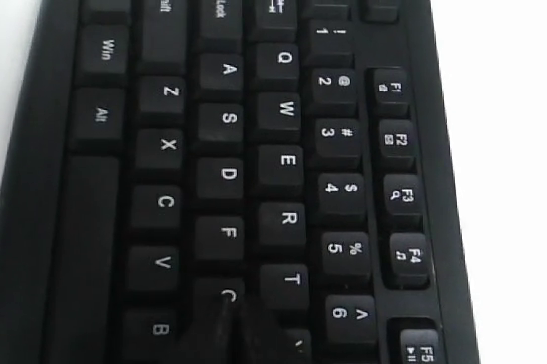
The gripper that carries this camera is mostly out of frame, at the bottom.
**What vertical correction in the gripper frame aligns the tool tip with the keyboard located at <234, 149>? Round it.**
up by 4 centimeters

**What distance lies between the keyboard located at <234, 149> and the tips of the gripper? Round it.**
about 7 centimeters

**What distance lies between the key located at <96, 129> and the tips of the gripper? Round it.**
about 8 centimeters

